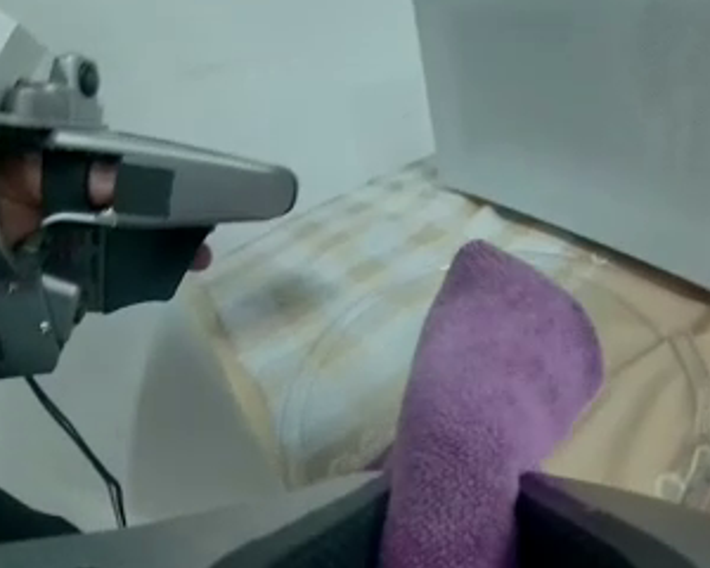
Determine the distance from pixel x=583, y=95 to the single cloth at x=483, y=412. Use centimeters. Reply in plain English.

About 24.0 cm apart.

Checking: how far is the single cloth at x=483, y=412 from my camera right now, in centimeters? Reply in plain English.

Roughly 8.0 cm from the viewpoint.

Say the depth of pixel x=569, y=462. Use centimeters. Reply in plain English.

The camera is 13.4 cm from pixel x=569, y=462.

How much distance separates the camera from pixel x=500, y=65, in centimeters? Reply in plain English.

Around 25.6 cm.

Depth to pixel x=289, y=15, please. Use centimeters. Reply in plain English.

It's about 49.0 cm away.

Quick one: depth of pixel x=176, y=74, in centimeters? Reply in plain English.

Estimated at 45.9 cm.

